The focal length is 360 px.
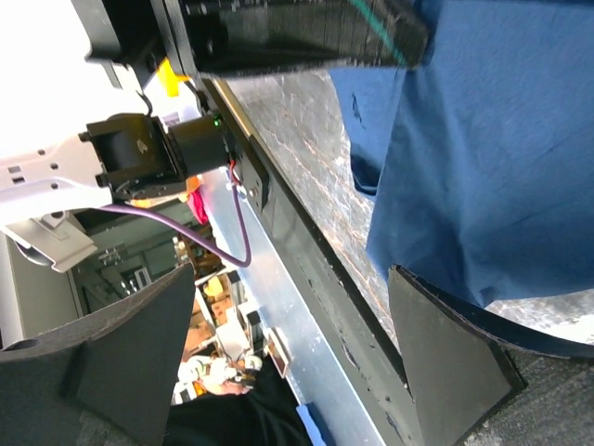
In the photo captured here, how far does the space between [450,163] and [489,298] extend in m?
0.056

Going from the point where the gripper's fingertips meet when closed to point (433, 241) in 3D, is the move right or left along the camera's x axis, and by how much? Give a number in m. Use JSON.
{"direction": "right", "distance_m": 0.061}

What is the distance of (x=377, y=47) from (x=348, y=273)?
194mm

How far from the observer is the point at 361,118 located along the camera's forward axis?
0.184 m

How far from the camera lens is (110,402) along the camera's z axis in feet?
0.263

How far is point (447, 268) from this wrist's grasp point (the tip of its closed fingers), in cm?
6.6

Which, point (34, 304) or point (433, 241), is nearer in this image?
point (433, 241)

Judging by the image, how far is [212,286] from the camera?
11.487 feet

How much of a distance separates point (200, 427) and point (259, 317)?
1.012 feet

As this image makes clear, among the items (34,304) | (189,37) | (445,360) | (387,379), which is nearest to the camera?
(445,360)

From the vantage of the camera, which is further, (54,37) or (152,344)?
(54,37)

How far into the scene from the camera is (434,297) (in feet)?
0.343

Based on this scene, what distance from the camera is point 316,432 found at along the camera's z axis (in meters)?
0.599

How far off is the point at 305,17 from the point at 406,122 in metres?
0.056

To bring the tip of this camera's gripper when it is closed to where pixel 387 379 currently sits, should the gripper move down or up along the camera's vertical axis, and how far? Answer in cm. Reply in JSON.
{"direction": "down", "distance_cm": 10.4}

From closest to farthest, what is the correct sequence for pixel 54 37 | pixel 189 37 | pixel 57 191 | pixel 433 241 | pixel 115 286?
pixel 189 37 < pixel 433 241 < pixel 57 191 < pixel 54 37 < pixel 115 286

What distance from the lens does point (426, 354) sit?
0.105m

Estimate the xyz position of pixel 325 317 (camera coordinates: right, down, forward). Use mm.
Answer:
(31, 95, 370)

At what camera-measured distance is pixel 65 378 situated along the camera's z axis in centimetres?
6.4

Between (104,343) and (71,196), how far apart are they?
1.037 feet

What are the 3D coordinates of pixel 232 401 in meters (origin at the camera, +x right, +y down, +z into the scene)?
(-0.160, 0.453, 0.920)

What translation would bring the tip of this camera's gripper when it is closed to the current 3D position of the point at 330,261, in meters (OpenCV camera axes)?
(0.032, 0.011, 0.161)

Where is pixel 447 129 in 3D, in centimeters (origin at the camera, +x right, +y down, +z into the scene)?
(5.7, -3.5, 13.4)

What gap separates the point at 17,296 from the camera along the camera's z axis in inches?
145.74

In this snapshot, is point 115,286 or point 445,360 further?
point 115,286

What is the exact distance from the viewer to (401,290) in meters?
0.129

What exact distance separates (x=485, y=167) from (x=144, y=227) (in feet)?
17.604
